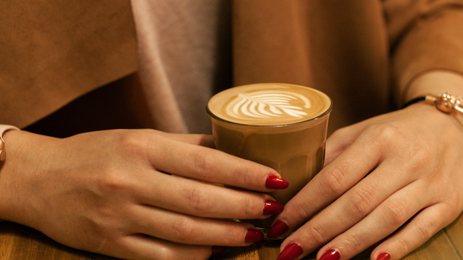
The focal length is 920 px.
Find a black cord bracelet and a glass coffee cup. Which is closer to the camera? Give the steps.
Black cord bracelet: pixel (459, 107), depth ≈ 64.8 cm
Glass coffee cup: pixel (273, 128), depth ≈ 53.7 cm
Compare the depths: 53.7 < 64.8
Closer: glass coffee cup
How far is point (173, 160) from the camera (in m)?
0.554
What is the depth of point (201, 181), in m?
0.554
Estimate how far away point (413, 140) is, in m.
0.602
